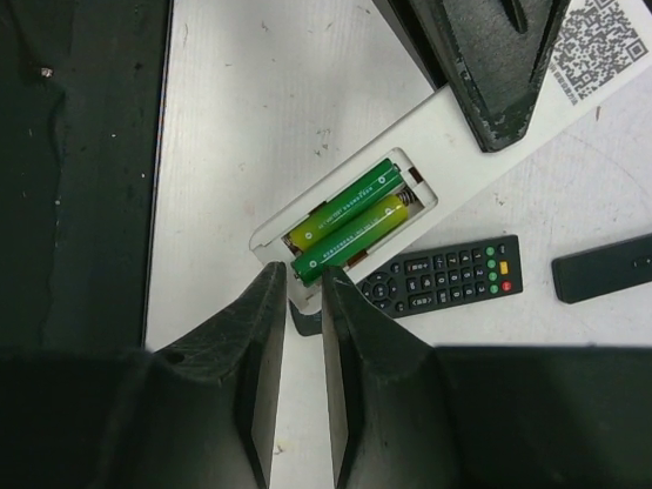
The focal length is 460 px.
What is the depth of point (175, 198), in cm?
33.7
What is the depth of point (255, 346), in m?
0.082
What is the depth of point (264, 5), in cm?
33.9
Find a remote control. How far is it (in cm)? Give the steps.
Location: (469, 273)
Edge pixels: (435, 248), (447, 307)
Apparent size = √((447 − 435)² + (307 − 248)²) = 60 px
Actual size ≈ 4.6 cm
Distance from the camera = focal length × actual size ÷ apparent size = 460 × 4.6 ÷ 60 = 35.3 cm
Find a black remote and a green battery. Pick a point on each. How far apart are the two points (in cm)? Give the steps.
Black remote: at (591, 273), depth ≈ 37.4 cm
Green battery: at (382, 179), depth ≈ 15.1 cm
Gap in the image plane ≈ 21.3 cm
Depth gap = 37.4 − 15.1 = 22.3 cm
Straight-line distance = √(gap in the image plane² + depth gap²) = √(21.3² + 22.3²) = 30.8 cm
